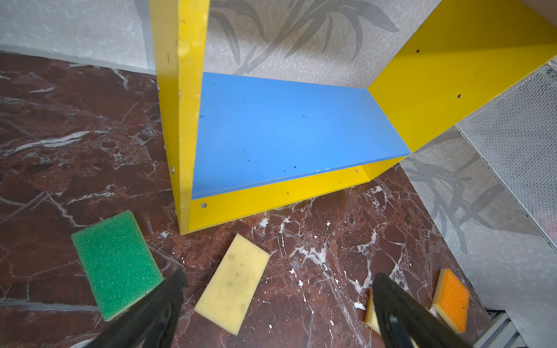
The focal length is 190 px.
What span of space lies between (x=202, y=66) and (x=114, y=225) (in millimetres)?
291

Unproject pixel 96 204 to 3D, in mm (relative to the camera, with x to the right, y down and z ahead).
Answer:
(-279, 45, 300)

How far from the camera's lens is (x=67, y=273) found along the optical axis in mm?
254

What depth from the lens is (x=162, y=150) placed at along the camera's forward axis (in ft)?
1.251

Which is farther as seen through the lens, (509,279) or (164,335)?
(509,279)

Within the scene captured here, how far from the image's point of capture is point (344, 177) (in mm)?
532

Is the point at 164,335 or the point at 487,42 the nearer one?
the point at 164,335

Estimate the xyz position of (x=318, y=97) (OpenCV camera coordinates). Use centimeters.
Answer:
(8.8, -15.3, 42.0)

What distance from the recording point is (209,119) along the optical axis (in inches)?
10.99

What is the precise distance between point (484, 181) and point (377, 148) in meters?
0.423

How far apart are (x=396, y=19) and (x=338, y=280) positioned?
2.231ft

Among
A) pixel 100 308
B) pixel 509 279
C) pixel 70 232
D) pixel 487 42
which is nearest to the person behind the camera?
pixel 100 308

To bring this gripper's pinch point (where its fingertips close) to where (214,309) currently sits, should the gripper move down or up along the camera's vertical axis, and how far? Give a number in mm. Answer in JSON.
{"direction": "down", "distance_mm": 130}

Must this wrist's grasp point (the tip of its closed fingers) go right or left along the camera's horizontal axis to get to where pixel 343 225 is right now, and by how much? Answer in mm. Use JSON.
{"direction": "right", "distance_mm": 158}

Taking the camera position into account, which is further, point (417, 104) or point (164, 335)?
point (417, 104)

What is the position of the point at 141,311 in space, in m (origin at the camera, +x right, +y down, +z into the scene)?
(-0.048, 0.046, 0.069)

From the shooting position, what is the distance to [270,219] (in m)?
0.402

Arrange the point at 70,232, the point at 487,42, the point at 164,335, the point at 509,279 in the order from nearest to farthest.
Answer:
the point at 164,335, the point at 70,232, the point at 487,42, the point at 509,279

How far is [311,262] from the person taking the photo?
39.1cm

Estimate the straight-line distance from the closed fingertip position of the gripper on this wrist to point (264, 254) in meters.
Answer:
0.260

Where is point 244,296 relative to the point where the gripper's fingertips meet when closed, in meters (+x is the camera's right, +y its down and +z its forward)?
(-0.050, 0.126, 0.205)

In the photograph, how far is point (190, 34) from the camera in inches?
3.41

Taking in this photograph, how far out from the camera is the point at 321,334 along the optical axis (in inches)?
13.19

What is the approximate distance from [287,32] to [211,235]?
1.634ft

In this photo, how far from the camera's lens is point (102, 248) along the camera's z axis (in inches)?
10.34

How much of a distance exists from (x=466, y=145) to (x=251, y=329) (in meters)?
0.752

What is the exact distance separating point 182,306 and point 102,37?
0.523 m
